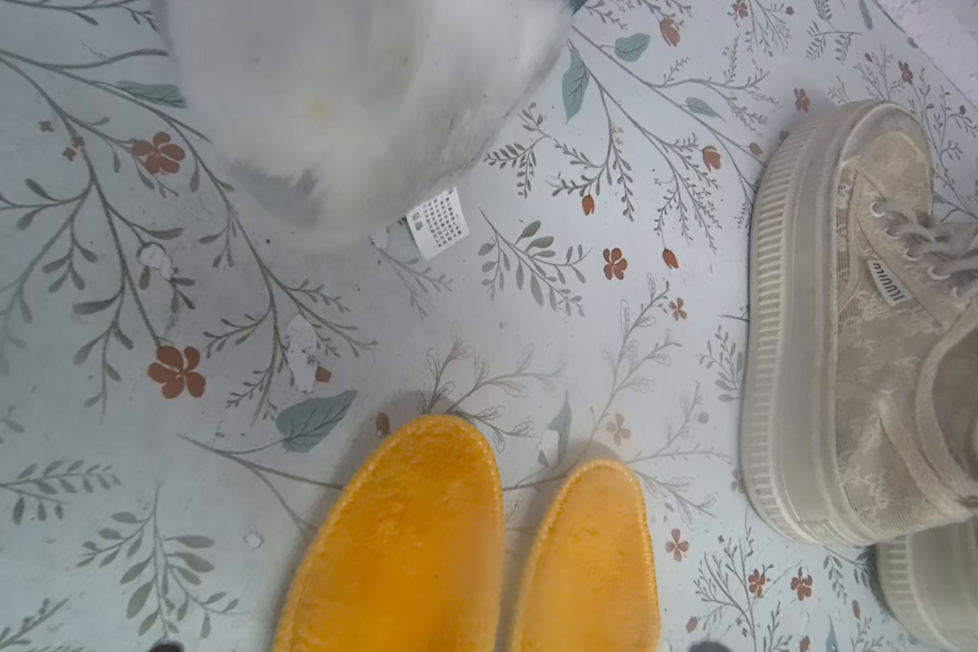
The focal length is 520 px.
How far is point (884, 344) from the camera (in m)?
0.242
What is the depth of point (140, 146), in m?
0.182
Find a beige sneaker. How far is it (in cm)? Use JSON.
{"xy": [883, 332], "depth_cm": 24.5}
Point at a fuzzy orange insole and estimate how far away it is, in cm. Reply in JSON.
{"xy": [387, 630], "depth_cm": 17.8}
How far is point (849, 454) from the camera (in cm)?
23.4
